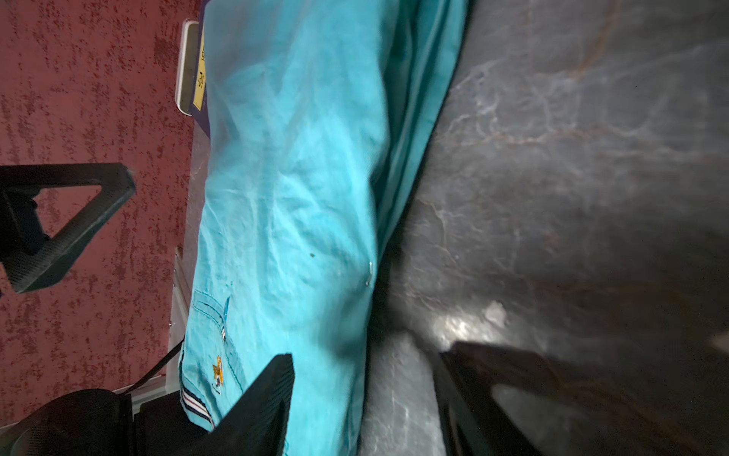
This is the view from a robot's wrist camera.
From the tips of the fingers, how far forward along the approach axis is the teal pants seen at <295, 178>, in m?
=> 0.054 metres
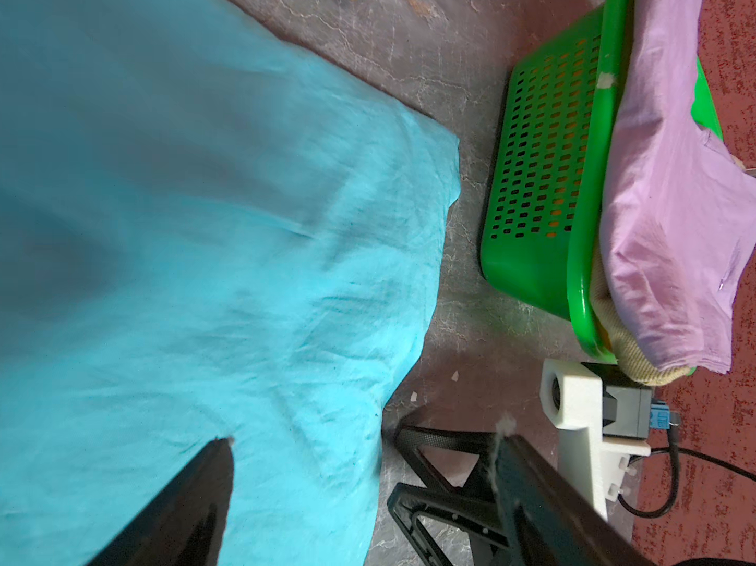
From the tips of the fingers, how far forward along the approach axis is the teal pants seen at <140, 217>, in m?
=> 0.057 metres
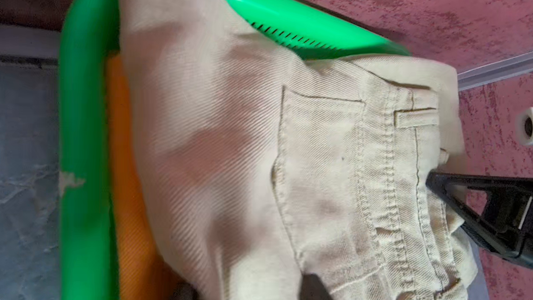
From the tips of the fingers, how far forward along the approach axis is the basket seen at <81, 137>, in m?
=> 0.040 metres
